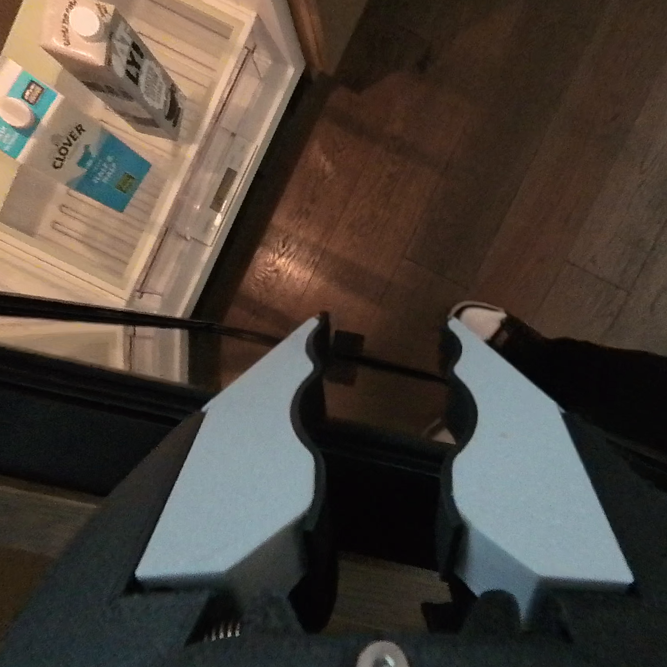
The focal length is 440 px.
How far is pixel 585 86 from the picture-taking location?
950 mm

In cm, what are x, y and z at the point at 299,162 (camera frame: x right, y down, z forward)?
(-6.7, -37.5, 103.0)

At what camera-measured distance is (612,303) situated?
92.3cm

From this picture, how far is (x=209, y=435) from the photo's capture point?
0.089 meters

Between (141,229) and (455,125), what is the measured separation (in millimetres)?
687

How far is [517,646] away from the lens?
46mm

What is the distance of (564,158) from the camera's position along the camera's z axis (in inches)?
37.41

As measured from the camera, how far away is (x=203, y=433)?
0.090 m

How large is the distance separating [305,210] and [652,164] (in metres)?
0.781

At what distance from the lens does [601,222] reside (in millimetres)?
934

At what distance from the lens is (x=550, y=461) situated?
7.5 cm

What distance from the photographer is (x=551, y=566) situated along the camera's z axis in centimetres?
5.7

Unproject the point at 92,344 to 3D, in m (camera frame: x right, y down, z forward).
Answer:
(-0.206, 0.013, 0.409)

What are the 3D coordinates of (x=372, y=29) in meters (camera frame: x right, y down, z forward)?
(0.096, -0.665, 1.019)
